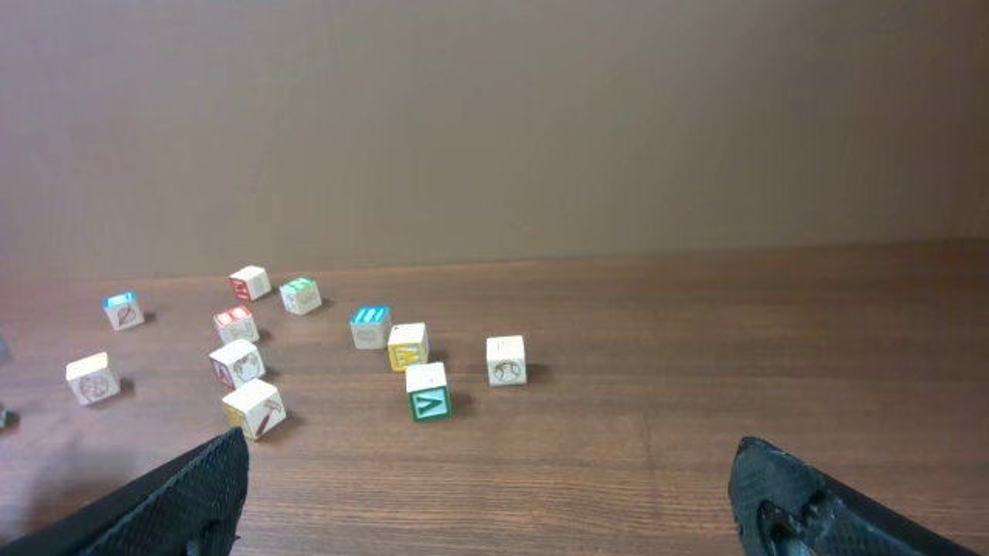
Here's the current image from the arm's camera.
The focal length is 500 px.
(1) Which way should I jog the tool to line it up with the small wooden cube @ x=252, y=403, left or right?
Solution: Left.
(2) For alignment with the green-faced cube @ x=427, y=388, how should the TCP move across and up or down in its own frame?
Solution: 4.7 centimetres left; 15.6 centimetres down.
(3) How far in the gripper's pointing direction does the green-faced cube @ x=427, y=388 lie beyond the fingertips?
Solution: ~22.9 centimetres.
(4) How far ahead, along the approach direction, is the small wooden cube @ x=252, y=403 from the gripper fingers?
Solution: ~22.3 centimetres.
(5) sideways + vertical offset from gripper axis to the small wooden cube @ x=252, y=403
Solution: 17.7 centimetres left; 16.7 centimetres down.
